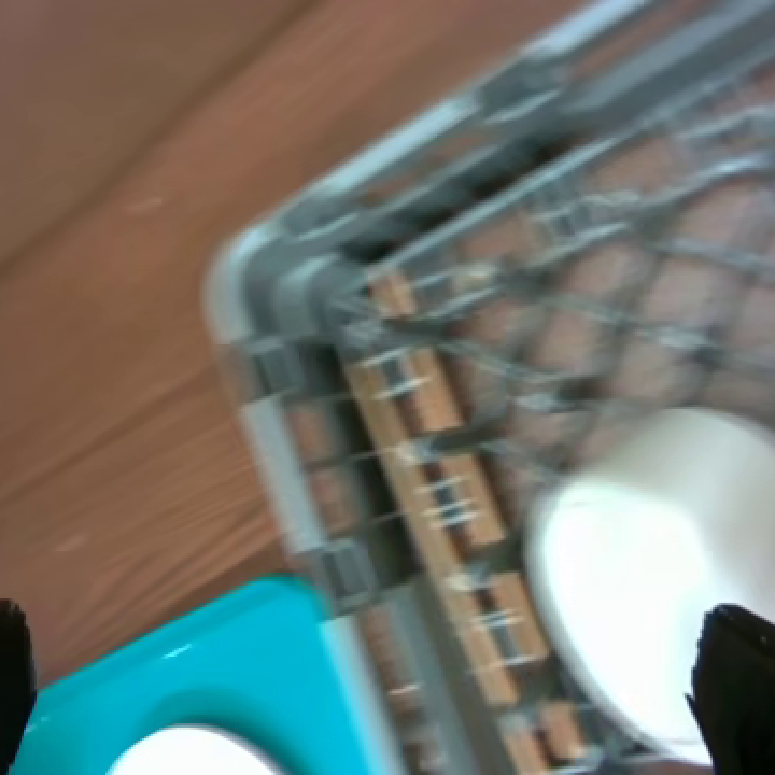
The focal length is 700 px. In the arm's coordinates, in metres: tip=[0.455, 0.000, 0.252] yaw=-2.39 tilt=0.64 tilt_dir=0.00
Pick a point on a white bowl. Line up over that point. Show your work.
White bowl: pixel (705, 519)
Going straight down, the gripper lands at: (586, 490)
Gap right in the image ≈ 0.036 m
Gap up in the image ≈ -0.004 m
Image right, in the arm's axes = (cos(yaw), sin(yaw)) = (cos(-2.39), sin(-2.39)) = (-0.731, -0.683)
Image up, in the arm's axes = (-sin(yaw), cos(yaw)) = (0.683, -0.731)
Move = gap right * image right + gap up * image up = 0.036 * (-0.731, -0.683) + (-0.004) * (0.683, -0.731) = (-0.029, -0.022) m
New position = tip + move = (0.455, 0.000) + (-0.029, -0.022) = (0.426, -0.022) m
Distance to move = sqrt((-0.029)^2 + (-0.022)^2) = 0.036 m
Lined up before the move (within 0.02 m)? 0.036 >= 0.02, so no
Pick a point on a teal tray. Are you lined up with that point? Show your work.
Teal tray: pixel (231, 670)
Going straight down, the gripper lands at: (586, 490)
Gap right in the image ≈ -0.231 m
Gap up in the image ≈ -0.146 m
Image right, in the arm's axes = (cos(yaw), sin(yaw)) = (cos(-2.39), sin(-2.39)) = (-0.731, -0.683)
Image up, in the arm's axes = (-sin(yaw), cos(yaw)) = (0.683, -0.731)
Move = gap right * image right + gap up * image up = -0.231 * (-0.731, -0.683) + (-0.146) * (0.683, -0.731) = (0.069, 0.264) m
New position = tip + move = (0.455, 0.000) + (0.069, 0.264) = (0.524, 0.264) m
Distance to move = sqrt(0.069^2 + 0.264^2) = 0.273 m
Lined up (within 0.02 m)? 0.273 >= 0.02, so no
